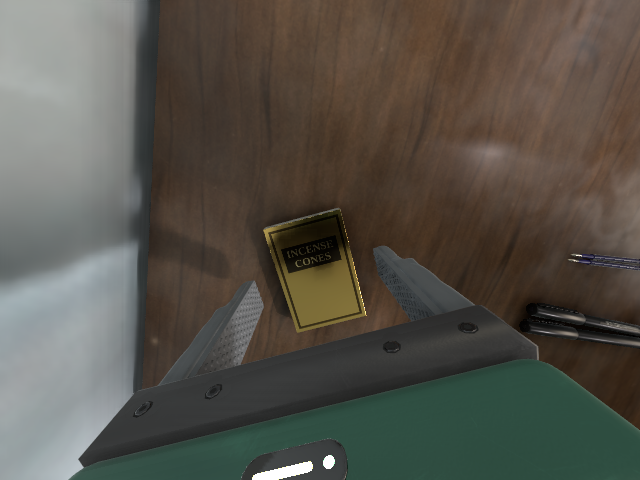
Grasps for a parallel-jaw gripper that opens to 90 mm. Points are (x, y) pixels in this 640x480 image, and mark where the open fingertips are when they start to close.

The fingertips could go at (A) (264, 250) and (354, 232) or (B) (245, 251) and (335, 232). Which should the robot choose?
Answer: A

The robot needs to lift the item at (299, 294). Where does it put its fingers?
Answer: [[271, 280], [363, 256]]

